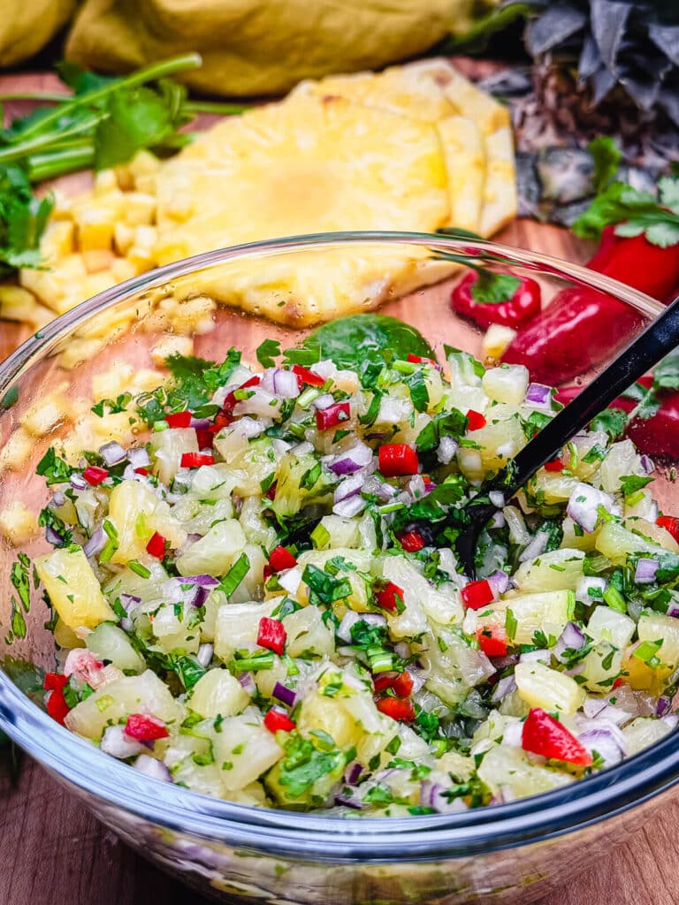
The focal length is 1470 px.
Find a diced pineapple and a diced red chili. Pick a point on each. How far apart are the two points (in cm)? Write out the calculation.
Diced pineapple: at (123, 704), depth ≈ 35.1 cm
Diced red chili: at (553, 740), depth ≈ 33.4 cm
Offset across the image ≈ 10.0 cm
Depth offset = 35.1 − 33.4 = 1.7 cm
Straight-line distance = √(offset across the image² + depth offset²) = √(10.0² + 1.7²) = 10.1 cm
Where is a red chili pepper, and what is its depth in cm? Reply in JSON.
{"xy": [496, 309], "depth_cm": 48.0}
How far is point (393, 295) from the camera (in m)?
0.481
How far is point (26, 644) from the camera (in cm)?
38.6
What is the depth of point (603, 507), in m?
0.400
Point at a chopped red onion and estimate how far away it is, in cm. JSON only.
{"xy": [588, 505], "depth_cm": 40.0}
